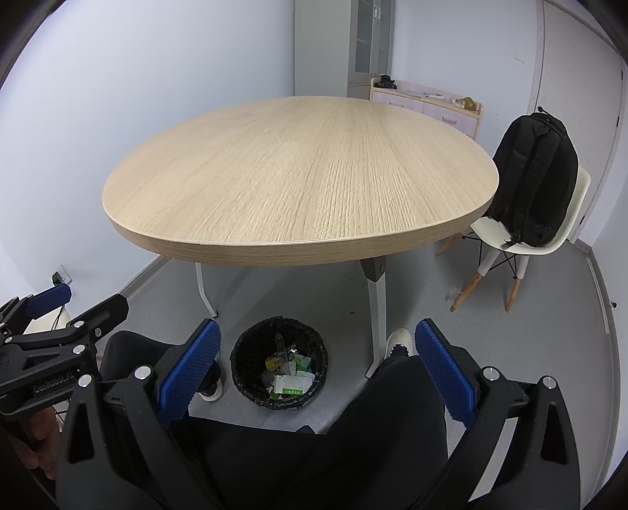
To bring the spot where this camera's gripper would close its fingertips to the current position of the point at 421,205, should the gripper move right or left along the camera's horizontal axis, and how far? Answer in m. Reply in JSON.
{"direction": "right", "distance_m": 0.097}

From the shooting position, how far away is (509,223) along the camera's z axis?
0.701 metres

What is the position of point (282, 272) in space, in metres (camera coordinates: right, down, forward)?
(-0.178, 0.075, 1.142)

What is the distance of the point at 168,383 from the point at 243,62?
4.767 ft

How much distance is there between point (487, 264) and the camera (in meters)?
0.818

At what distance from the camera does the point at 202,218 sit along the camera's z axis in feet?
0.656

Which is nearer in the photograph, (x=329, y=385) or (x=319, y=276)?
(x=329, y=385)

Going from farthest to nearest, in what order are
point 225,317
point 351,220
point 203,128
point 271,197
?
point 225,317
point 203,128
point 271,197
point 351,220

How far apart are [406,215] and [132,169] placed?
1.465 ft

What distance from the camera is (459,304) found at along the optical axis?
946mm

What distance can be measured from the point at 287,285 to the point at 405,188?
90.1 centimetres

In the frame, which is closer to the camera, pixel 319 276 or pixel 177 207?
pixel 177 207

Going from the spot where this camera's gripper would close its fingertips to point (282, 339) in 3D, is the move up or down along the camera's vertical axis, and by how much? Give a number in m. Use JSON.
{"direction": "down", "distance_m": 0.217}

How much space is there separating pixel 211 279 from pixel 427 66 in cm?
219.1

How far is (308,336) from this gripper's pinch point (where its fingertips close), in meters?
0.555

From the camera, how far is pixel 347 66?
106.0 cm

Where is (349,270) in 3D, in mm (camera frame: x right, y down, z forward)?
(142, 70, 1149)

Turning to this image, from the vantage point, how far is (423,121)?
53.1 centimetres

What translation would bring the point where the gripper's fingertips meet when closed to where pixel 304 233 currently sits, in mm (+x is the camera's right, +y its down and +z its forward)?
(-13, -54, 54)

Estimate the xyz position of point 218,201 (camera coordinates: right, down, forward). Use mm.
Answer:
(-100, -54, 219)

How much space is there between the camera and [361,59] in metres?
1.137

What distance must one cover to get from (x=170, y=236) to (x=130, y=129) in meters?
0.968

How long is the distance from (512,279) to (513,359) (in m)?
0.544

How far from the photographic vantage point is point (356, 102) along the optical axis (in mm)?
664

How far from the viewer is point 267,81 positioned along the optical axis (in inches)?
45.61

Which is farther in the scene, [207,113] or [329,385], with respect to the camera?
[329,385]

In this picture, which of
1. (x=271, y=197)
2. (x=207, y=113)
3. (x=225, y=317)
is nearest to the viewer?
(x=271, y=197)
